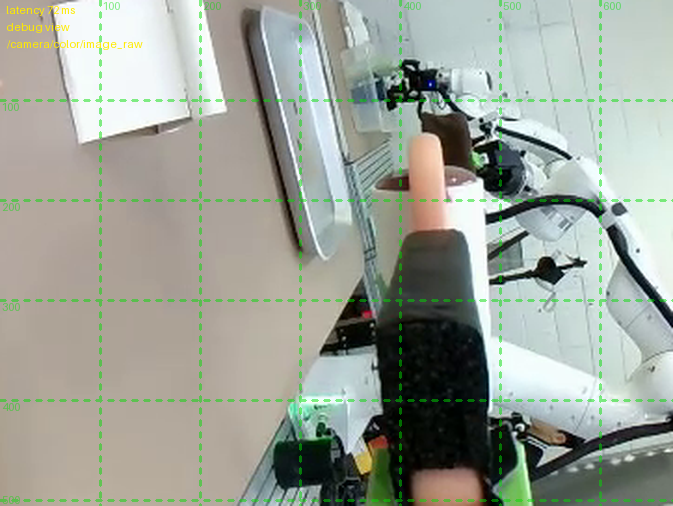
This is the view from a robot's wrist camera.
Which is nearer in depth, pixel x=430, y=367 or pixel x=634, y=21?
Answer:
Pixel x=430, y=367
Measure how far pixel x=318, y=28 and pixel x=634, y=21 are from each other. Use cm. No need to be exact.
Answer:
229 cm
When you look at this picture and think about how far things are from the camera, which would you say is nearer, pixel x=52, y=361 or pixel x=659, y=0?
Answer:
Pixel x=52, y=361
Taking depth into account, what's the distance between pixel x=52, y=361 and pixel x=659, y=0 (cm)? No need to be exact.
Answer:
391 cm
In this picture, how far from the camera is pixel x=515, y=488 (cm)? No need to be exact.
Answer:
14 cm
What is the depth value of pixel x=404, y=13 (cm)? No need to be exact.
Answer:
373 cm
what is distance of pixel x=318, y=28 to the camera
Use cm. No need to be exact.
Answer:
210 cm
